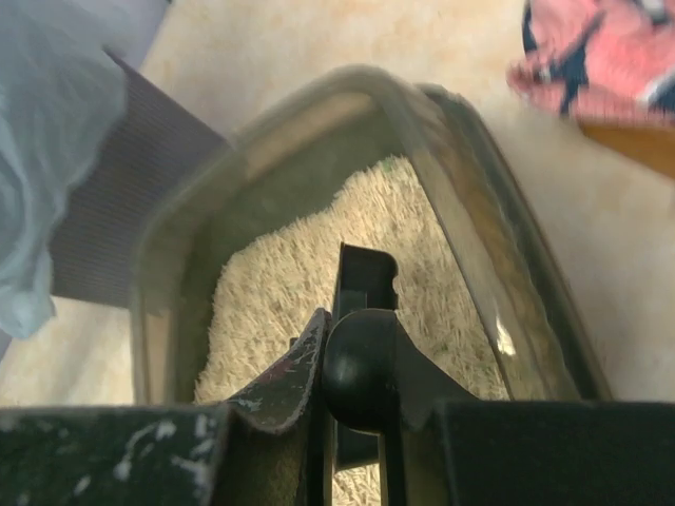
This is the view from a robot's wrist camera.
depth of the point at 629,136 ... 22.1 centimeters.
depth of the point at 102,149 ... 34.3 centimeters.
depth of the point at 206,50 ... 63.4 centimeters.
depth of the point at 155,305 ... 31.6 centimeters.
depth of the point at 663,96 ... 17.9 centimeters.
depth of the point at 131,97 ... 36.3 centimeters.
